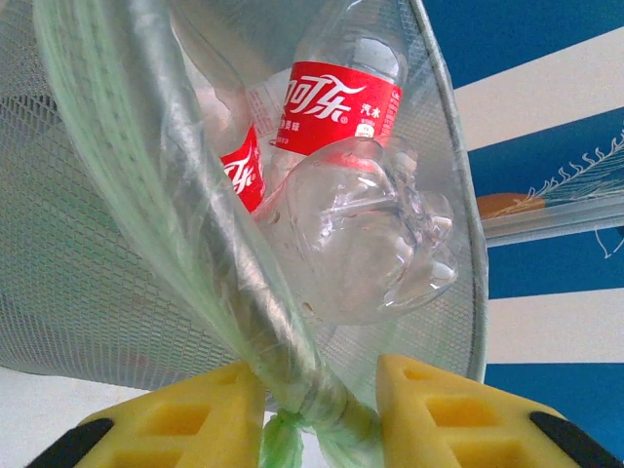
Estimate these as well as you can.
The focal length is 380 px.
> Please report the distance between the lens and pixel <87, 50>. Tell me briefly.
I'd say 6.2 centimetres.
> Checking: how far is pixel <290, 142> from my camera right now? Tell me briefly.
About 20.4 centimetres from the camera.
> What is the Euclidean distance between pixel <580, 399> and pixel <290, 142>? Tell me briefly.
That's roughly 65.0 centimetres.
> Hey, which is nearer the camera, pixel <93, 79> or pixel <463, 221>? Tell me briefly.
Pixel <93, 79> sits closer.
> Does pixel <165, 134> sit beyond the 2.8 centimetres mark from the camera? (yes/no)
Yes
